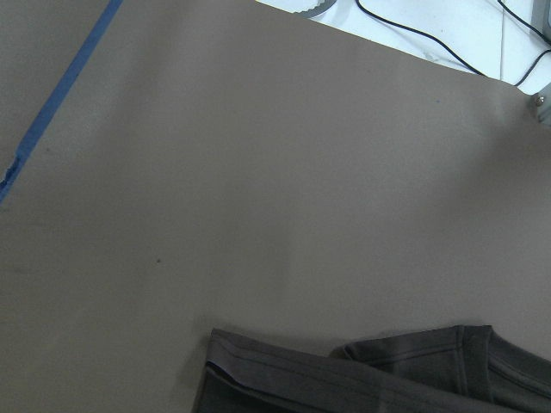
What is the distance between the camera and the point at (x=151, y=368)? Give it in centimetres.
23.3 centimetres.
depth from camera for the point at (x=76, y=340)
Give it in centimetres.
23.2 centimetres.
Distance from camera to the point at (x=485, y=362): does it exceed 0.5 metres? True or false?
False.
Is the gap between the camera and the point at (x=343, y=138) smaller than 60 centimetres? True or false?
True.
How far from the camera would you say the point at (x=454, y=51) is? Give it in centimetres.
51.9 centimetres.
